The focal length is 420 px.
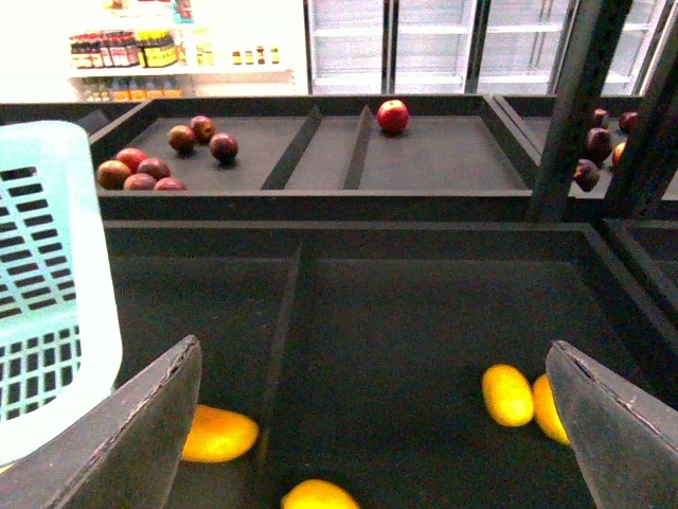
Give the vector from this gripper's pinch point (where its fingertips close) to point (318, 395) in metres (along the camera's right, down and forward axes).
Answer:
(-0.036, 0.161, 0.472)

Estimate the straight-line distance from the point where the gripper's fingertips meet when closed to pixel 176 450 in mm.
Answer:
47

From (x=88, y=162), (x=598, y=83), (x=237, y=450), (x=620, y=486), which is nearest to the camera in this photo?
(x=620, y=486)

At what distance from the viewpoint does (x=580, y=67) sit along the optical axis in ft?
2.087

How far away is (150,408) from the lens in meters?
0.076

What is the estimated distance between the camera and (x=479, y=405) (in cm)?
55.2

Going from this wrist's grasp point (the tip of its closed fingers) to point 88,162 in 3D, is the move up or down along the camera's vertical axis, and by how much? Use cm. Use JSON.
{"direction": "up", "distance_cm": 9.4}

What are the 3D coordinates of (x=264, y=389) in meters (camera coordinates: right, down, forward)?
(-0.099, 0.171, 0.554)

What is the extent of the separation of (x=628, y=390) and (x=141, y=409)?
90mm

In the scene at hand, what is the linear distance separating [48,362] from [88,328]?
0.255m

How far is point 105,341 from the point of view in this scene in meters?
0.211

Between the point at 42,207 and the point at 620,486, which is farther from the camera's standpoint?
the point at 42,207

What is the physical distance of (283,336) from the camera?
61.0cm

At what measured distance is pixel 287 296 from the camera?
68.8 centimetres

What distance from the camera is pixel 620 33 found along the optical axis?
1.988 feet

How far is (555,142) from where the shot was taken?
724 mm

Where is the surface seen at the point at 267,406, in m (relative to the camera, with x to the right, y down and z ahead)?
(-0.088, 0.180, 0.517)

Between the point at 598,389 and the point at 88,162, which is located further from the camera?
the point at 88,162

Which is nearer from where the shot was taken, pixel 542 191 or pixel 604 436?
pixel 604 436

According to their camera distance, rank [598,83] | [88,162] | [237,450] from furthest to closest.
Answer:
[598,83] > [237,450] > [88,162]

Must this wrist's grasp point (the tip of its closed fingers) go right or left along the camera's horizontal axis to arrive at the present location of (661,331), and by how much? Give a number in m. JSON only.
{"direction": "right", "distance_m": 0.437}

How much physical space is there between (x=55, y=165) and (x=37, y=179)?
0.075 ft

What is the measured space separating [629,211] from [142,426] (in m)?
0.938

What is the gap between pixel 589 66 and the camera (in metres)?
0.632

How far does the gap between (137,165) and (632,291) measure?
1.086 metres

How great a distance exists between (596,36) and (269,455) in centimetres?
72.4

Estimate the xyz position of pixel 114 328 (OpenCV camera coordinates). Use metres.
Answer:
(-0.118, 0.036, 0.220)
